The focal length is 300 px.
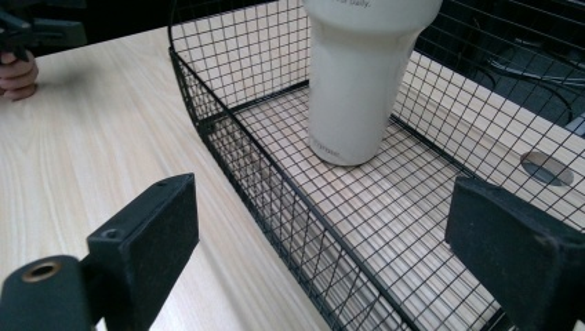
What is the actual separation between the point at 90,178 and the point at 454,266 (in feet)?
1.129

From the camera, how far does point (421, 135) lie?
13.43 inches

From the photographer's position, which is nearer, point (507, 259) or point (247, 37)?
point (507, 259)

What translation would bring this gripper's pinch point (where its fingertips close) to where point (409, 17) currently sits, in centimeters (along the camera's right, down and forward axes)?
(6.4, -9.9, 7.3)

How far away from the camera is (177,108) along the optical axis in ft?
1.231

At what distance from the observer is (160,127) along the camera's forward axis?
35.0 centimetres

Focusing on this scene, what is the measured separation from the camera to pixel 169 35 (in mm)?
270

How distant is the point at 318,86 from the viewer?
25.2 cm

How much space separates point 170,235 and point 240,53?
44.1 cm

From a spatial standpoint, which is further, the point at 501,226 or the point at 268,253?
the point at 268,253

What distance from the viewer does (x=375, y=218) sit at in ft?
0.886

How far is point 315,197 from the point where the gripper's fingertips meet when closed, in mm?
174

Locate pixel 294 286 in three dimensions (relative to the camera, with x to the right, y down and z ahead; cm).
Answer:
(0.2, 9.3, 23.1)

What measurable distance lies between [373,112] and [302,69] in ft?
0.709

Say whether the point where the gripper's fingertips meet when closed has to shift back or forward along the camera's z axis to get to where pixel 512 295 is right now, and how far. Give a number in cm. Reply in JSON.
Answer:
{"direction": "back", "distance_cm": 4.3}

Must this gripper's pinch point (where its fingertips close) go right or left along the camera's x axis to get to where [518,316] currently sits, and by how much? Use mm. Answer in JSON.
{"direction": "right", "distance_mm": 43}

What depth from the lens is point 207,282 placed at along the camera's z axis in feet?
0.761

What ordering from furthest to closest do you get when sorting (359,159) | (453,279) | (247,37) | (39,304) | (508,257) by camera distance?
(247,37) → (359,159) → (453,279) → (508,257) → (39,304)

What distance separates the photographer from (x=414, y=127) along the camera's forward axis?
0.351 meters

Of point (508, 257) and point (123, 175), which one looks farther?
point (123, 175)

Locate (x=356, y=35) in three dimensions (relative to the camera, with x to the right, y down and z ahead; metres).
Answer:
(0.042, -0.086, 0.197)

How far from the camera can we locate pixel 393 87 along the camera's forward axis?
0.797 feet

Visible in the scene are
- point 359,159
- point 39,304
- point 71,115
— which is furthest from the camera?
point 71,115

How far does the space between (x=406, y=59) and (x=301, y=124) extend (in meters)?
0.151

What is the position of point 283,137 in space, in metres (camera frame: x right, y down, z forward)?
(-0.010, -0.032, 0.340)

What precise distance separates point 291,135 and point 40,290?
30.0 centimetres

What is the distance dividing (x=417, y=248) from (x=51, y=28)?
1.378 ft
